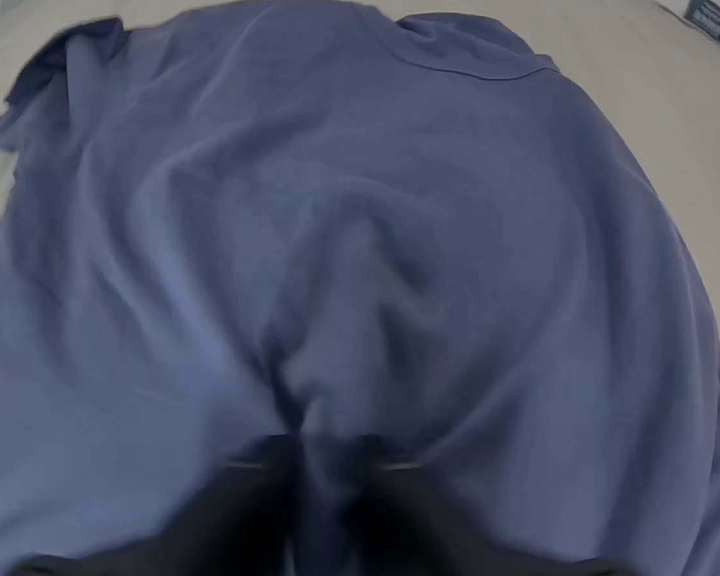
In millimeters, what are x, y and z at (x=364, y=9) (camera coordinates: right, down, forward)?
(9, -223, 239)

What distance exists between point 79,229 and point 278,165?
122 mm

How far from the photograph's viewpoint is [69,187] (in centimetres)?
18.1

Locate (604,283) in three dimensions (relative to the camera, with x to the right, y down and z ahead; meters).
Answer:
(0.138, -0.002, 0.178)

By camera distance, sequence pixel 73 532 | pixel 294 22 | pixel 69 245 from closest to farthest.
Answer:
1. pixel 73 532
2. pixel 69 245
3. pixel 294 22

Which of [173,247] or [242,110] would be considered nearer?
[173,247]

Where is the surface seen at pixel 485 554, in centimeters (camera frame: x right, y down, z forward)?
(3.0, 6.1, 6.7)

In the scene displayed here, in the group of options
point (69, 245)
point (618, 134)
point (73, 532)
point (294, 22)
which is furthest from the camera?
point (294, 22)

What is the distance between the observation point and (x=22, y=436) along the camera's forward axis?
0.123 m

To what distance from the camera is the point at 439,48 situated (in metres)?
0.232

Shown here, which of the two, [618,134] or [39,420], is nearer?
[39,420]

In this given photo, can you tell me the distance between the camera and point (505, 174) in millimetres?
193

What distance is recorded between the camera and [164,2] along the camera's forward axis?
0.270 metres

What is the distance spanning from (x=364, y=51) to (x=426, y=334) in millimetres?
201

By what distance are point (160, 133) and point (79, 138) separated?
0.239 feet

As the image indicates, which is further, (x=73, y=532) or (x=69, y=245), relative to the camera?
(x=69, y=245)

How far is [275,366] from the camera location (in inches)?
5.72

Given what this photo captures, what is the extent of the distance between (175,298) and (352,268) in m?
0.081

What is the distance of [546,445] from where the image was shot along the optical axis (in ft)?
0.466

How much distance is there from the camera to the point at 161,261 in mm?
156

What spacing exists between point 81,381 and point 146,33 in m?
0.316

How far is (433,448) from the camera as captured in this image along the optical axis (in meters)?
0.141

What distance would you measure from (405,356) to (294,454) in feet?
0.211
